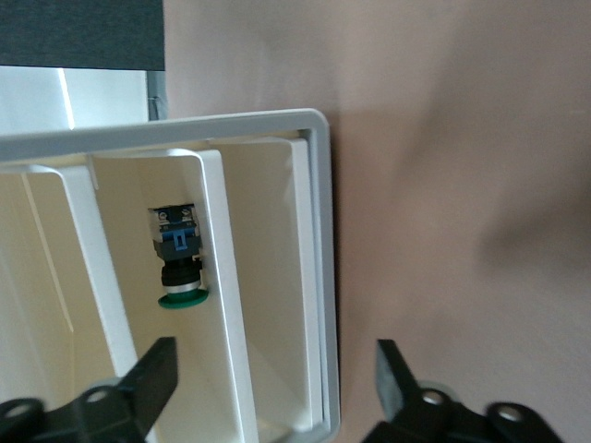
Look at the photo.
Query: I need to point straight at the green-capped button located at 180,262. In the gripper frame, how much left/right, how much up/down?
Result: Left: 8.2 centimeters, then up: 2.3 centimeters
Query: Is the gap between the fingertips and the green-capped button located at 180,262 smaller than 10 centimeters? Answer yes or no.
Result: No
